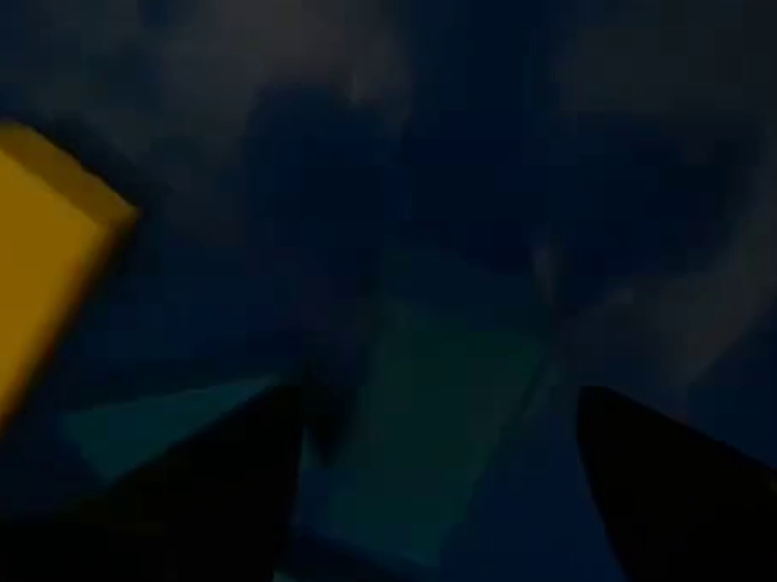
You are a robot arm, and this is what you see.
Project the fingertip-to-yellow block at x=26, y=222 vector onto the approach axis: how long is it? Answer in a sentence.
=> The yellow block at x=26, y=222 lies ahead of the gripper tips, along the gripper axis, by 1.7 centimeters.
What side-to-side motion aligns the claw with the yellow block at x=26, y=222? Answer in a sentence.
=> To line the gripper up with the yellow block at x=26, y=222, it needs to move 8.5 centimeters left.
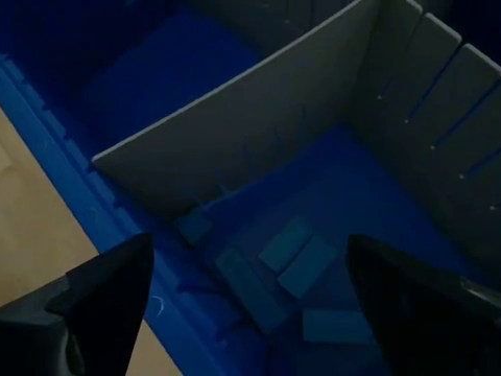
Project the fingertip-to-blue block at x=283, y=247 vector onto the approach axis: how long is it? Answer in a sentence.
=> The blue block at x=283, y=247 lies ahead of the gripper tips, along the gripper axis, by 21.8 centimeters.
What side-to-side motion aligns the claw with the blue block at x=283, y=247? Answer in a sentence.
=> To line the gripper up with the blue block at x=283, y=247, it needs to move 5.9 centimeters right.
